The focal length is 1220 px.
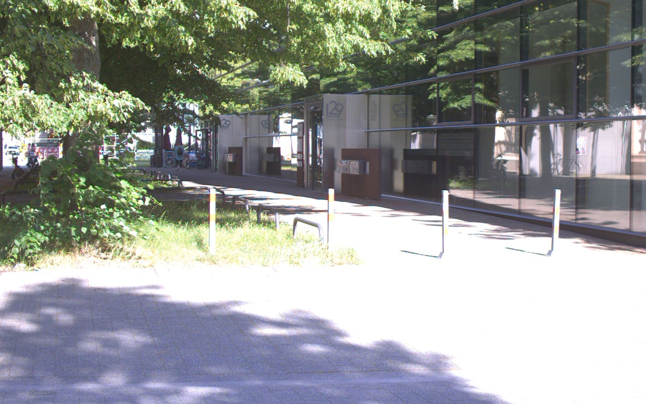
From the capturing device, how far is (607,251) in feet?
56.9

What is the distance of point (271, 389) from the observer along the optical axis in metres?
8.83

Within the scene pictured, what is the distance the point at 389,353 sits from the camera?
10.0 metres

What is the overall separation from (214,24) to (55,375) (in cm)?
527

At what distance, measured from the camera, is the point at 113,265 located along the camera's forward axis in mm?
14793

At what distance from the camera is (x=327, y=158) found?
34.5 m

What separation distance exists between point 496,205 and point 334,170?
6.86 metres

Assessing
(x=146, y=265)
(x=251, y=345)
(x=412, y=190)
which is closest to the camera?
(x=251, y=345)

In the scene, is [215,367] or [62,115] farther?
[62,115]

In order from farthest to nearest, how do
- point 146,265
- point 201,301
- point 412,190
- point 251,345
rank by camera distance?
point 412,190
point 146,265
point 201,301
point 251,345

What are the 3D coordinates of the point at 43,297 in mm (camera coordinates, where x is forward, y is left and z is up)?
(12399, 2837, -965)

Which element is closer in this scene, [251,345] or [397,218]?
[251,345]

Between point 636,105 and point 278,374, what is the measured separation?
1234cm

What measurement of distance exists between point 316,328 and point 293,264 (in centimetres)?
439

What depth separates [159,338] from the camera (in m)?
10.4

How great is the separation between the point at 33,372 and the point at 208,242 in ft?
23.5

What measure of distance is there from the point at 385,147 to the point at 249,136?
22910 mm

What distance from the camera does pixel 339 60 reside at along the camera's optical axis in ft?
56.3

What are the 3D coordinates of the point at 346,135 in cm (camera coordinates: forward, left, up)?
(3333, -66, 179)

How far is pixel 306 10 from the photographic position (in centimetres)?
1661

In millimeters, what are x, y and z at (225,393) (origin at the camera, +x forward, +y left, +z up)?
(8385, 668, -1301)

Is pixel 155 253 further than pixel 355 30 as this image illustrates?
No

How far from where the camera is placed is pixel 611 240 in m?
18.7
